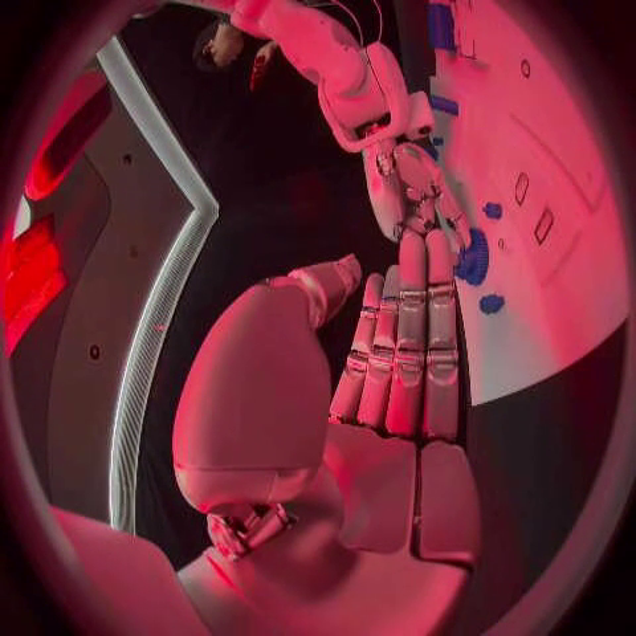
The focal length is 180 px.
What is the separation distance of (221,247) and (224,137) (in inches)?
31.59

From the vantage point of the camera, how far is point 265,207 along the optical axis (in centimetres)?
118.5

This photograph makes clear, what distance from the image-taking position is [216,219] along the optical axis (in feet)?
4.809

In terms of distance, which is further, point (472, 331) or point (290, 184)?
point (290, 184)

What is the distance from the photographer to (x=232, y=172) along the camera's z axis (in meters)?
1.318

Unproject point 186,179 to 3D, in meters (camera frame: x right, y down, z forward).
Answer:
(-1.388, -1.129, 1.334)

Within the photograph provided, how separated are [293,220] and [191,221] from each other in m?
1.104

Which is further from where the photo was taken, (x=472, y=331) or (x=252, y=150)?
(x=252, y=150)

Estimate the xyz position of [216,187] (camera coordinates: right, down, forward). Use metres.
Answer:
(-1.067, -1.054, 1.477)

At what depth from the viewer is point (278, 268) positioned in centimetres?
92.8

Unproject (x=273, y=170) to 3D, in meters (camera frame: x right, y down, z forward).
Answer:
(-0.374, -0.910, 1.201)

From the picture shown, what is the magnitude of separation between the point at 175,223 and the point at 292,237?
1.203m

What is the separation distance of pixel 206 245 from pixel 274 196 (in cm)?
69.5

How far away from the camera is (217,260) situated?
115.7cm

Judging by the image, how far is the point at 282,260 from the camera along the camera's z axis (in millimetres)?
937

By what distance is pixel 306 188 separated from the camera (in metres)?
1.089

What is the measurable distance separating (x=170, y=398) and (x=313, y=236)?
1.167 m

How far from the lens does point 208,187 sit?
1500mm

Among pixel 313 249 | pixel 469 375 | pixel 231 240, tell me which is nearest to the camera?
pixel 469 375

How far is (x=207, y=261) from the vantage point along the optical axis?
3.967 ft

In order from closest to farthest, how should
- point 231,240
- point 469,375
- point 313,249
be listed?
point 469,375 < point 313,249 < point 231,240

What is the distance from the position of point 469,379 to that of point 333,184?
42.68 inches

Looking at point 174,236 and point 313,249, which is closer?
point 313,249
